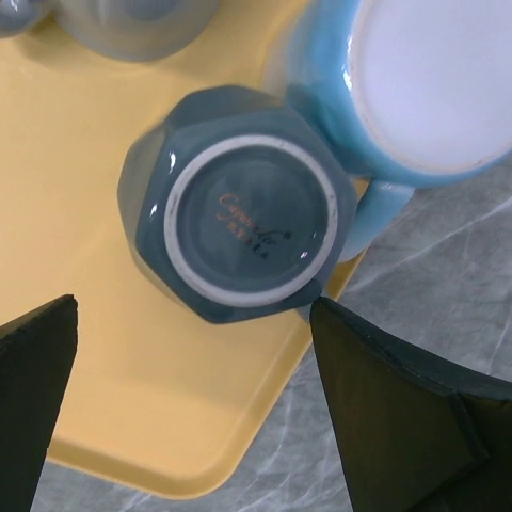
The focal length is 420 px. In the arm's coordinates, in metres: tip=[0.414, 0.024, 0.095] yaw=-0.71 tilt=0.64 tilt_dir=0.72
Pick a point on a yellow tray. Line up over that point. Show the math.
Yellow tray: at (4, 224)
Going straight down, the gripper lands at: (183, 251)
Error right in the picture ≈ -0.091 m
Error up in the picture ≈ 0.017 m
Picture right, in the arm's axes = (cos(yaw), sin(yaw)) = (cos(-0.71), sin(-0.71)) = (0.758, -0.652)
Picture up, in the arm's axes = (-sin(yaw), cos(yaw)) = (0.652, 0.758)
Move = error right × picture right + error up × picture up = -0.091 × (0.758, -0.652) + 0.017 × (0.652, 0.758) = (-0.058, 0.072) m
Target = tip + move = (0.414, 0.024) + (-0.058, 0.072) = (0.356, 0.096) m
Distance to move = √((-0.058)² + 0.072²) = 0.092 m
Lined up to begin with (within 0.02 m)? 0.092 ≥ 0.02, so no
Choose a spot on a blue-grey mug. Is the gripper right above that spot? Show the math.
Blue-grey mug: at (419, 91)
Going straight down, the gripper lands at: (183, 251)
Error right in the picture ≈ 0.071 m
Error up in the picture ≈ 0.071 m
Picture right, in the arm's axes = (cos(yaw), sin(yaw)) = (cos(-0.71), sin(-0.71)) = (0.758, -0.652)
Picture up, in the arm's axes = (-sin(yaw), cos(yaw)) = (0.652, 0.758)
Move = error right × picture right + error up × picture up = 0.071 × (0.758, -0.652) + 0.071 × (0.652, 0.758) = (0.100, 0.008) m
Target = tip + move = (0.414, 0.024) + (0.100, 0.008) = (0.514, 0.032) m
Distance to move = √(0.100² + 0.008²) = 0.100 m
Lined up (within 0.02 m)? 0.100 ≥ 0.02, so no
